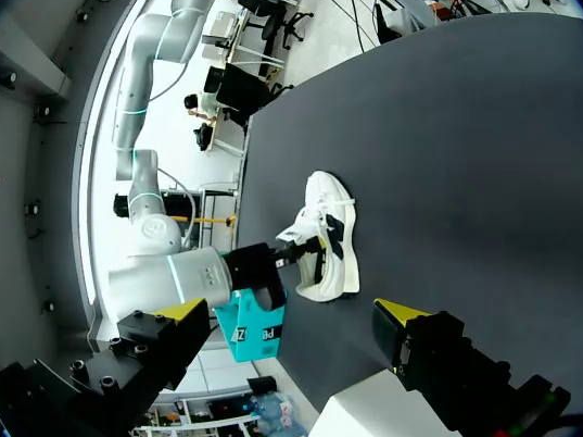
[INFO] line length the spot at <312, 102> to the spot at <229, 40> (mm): 3000
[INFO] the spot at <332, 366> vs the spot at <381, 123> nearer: spot at <381, 123>
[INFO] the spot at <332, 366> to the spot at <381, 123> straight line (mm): 572
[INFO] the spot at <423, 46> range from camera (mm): 295
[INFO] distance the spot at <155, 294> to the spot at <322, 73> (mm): 698
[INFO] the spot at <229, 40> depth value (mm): 2469
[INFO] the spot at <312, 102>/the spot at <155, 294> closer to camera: spot at <155, 294>
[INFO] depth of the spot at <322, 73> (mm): 596
